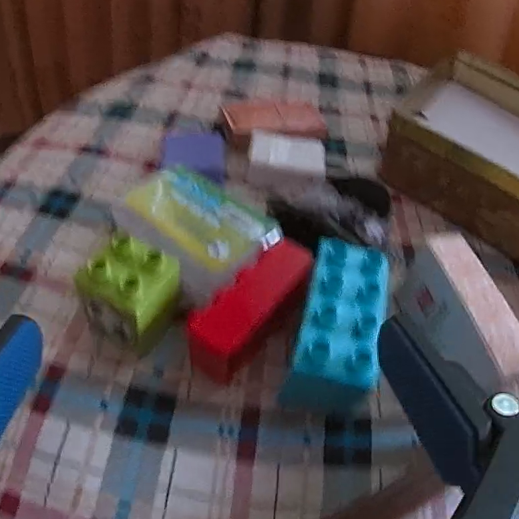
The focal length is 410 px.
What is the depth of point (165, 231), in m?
0.19
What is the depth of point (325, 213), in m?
0.20
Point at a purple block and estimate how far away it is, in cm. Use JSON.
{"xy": [196, 155], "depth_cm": 25.0}
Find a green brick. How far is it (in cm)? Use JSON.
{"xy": [129, 290], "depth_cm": 15.0}
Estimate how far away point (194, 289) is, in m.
0.18
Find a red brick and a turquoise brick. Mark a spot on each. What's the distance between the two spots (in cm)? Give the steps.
Red brick: pixel (248, 304), depth ≈ 15.7 cm
Turquoise brick: pixel (338, 314), depth ≈ 14.2 cm
Offset in the image plane ≈ 3.2 cm
Depth offset = 15.7 - 14.2 = 1.5 cm
Total distance = √(offset in the image plane² + depth offset²) = √(3.2² + 1.5²) = 3.5 cm
